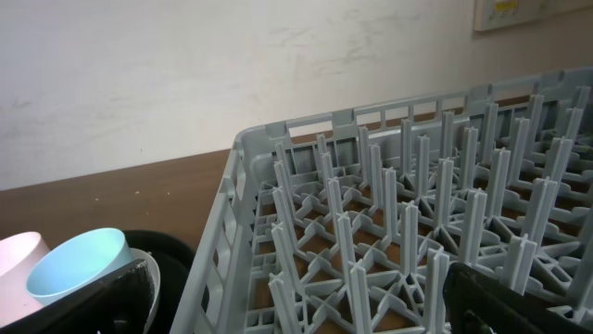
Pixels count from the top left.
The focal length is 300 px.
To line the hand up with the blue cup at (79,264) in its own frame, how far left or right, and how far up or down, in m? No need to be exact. left: 0.20 meters, then down: 0.13 meters
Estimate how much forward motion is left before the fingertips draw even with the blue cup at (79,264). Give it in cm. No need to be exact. 14 centimeters
